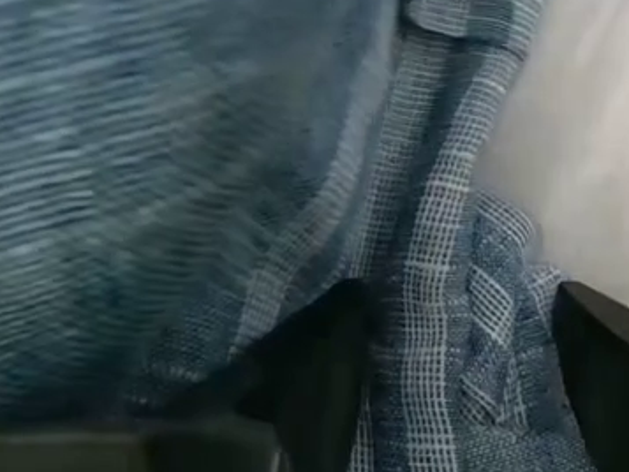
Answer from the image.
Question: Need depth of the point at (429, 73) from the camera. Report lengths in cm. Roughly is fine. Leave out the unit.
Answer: 10

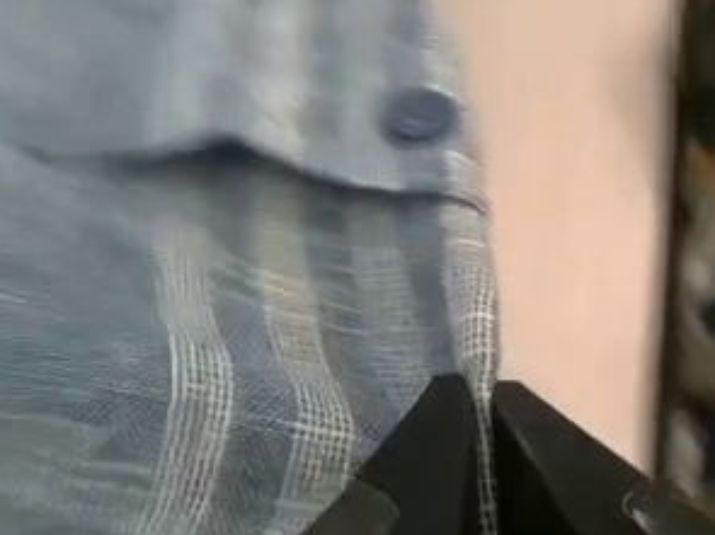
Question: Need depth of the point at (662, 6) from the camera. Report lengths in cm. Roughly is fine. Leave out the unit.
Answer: 45

